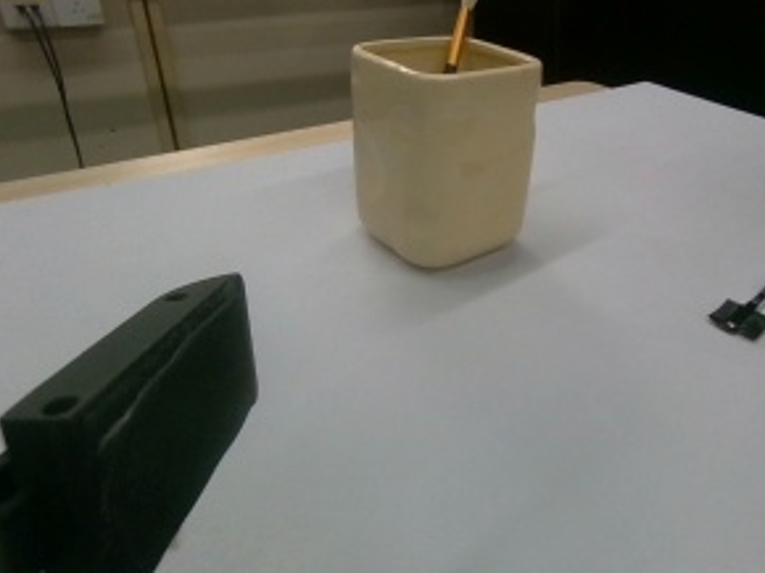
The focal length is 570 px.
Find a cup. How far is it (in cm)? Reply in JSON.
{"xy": [444, 125], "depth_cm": 26.9}
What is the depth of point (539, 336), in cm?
27.4
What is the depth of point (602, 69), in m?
1.43
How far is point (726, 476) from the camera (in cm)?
21.1
